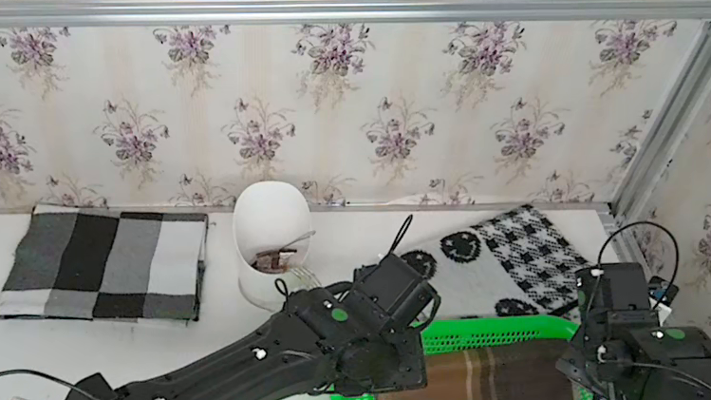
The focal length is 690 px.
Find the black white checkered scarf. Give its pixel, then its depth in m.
(70, 263), 1.122 m
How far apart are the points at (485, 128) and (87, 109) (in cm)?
65.5
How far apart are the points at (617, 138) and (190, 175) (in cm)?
73.6
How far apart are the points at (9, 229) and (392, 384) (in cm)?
77.0
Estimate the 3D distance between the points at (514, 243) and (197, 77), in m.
0.570
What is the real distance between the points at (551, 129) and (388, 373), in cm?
65.1
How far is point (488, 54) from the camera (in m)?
1.068
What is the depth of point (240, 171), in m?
1.215
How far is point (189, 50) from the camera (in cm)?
105.1
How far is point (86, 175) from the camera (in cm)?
121.0
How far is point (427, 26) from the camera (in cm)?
103.2
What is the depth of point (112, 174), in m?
1.209
